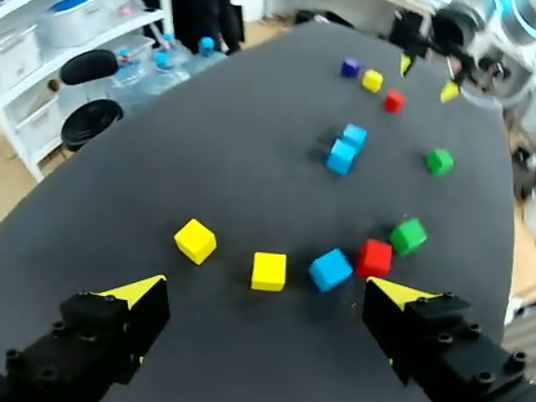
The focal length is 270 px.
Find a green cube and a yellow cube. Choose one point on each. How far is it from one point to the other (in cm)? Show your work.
Green cube: at (410, 234), depth: about 28.1 cm
Yellow cube: at (194, 239), depth: about 26.3 cm
Offset across the image: about 23.9 cm
Depth offset = 28.1 - 26.3 = 1.8 cm
Total distance = sqrt(offset across the image^2 + depth offset^2) = sqrt(23.9^2 + 1.8^2) = 24.0 cm
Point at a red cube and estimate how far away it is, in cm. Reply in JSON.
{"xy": [375, 253], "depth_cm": 26.4}
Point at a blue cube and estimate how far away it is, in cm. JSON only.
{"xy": [332, 269], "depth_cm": 25.2}
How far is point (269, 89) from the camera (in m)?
0.491
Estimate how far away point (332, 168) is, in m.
0.370
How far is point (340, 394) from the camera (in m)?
0.193
